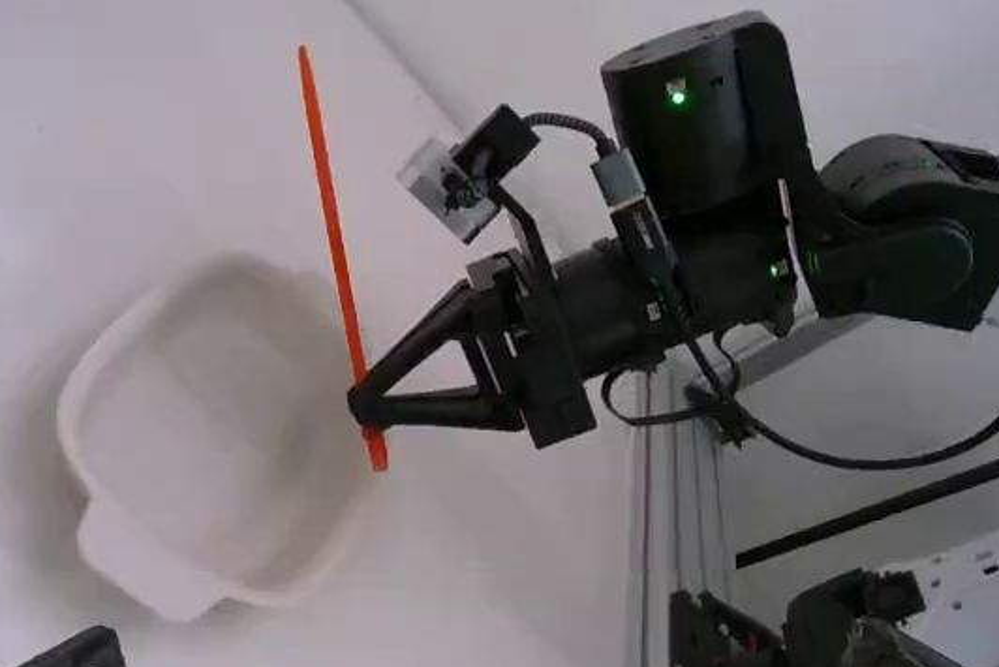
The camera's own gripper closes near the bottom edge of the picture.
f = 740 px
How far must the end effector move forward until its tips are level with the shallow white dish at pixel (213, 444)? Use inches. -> 10.2 in
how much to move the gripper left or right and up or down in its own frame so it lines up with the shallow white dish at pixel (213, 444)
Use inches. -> 5.5 in to the left and 4.6 in down
